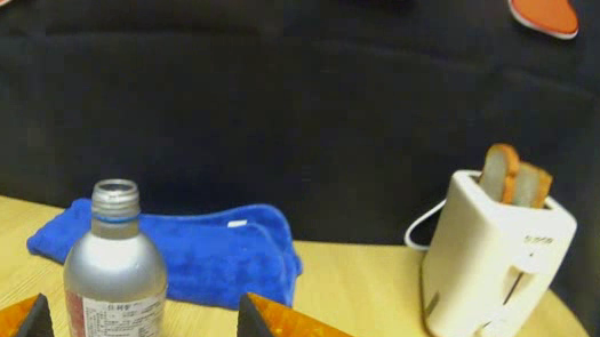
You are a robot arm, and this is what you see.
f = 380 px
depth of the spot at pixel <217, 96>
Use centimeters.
43.8 cm
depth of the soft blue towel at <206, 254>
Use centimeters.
42.7 cm
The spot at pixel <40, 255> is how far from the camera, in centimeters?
36.3 cm
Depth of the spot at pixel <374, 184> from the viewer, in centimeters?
50.0 cm
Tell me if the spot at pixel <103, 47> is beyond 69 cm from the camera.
No
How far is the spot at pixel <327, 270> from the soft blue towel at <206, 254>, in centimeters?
16.2 cm
